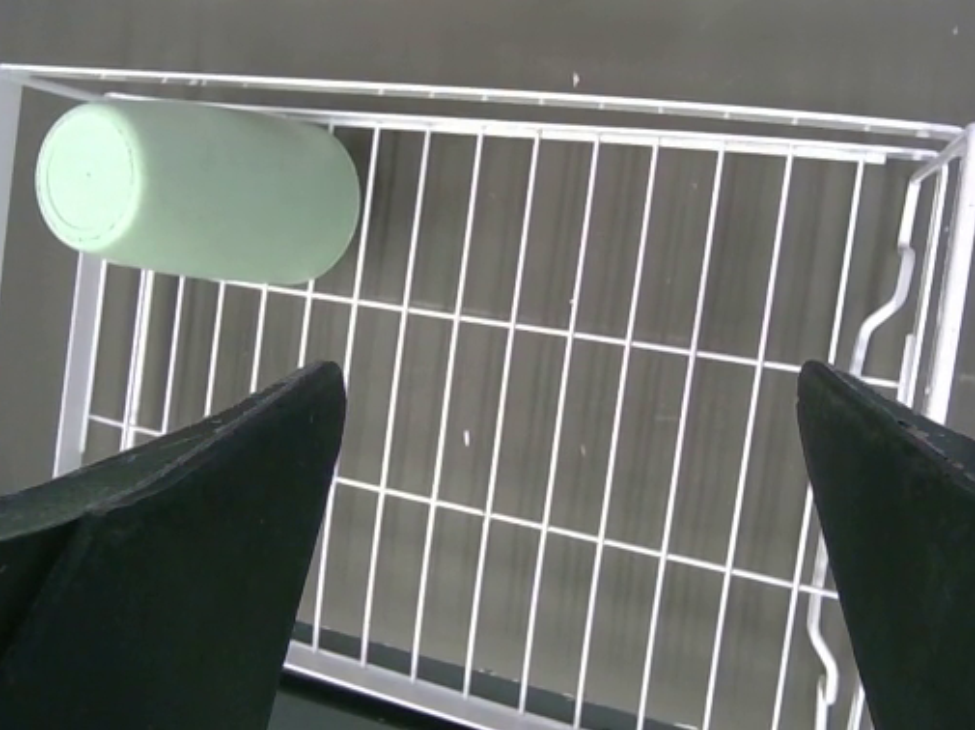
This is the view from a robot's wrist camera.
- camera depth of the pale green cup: 26 centimeters
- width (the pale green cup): 6 centimeters
